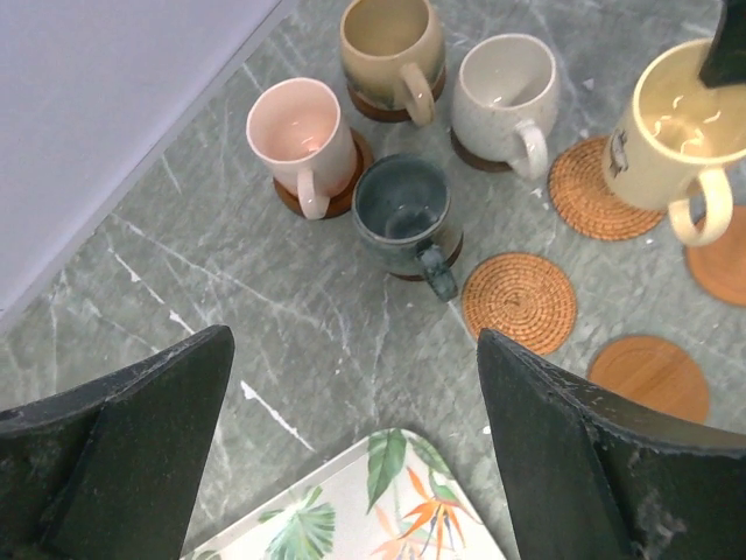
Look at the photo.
the woven coaster at column 519, row 296 distance from viewpoint (m): 0.413
the pink cup at column 298, row 133 left or right of hand: left
left or right the woven coaster at column 519, row 296: right
the bare dark coaster at column 340, row 204 horizontal offset from tool tip (m): 0.036 to the left
the tan cup at column 392, row 37 distance (gripper tips) (m): 0.419
